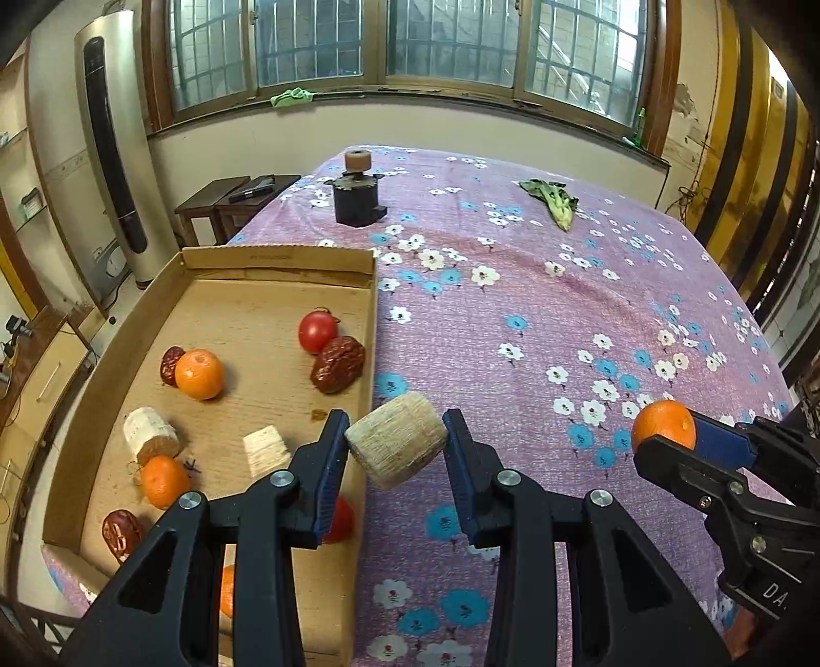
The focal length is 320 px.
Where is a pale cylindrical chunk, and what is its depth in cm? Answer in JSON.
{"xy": [395, 445], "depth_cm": 10.0}
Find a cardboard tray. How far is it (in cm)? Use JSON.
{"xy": [276, 254], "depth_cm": 26.7}
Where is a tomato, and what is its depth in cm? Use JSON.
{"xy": [317, 332], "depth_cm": 21.8}
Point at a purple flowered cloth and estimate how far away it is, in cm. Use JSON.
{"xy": [538, 318], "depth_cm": 27.3}
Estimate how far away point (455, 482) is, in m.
0.088
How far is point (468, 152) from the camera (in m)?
1.139
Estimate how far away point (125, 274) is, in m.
1.525
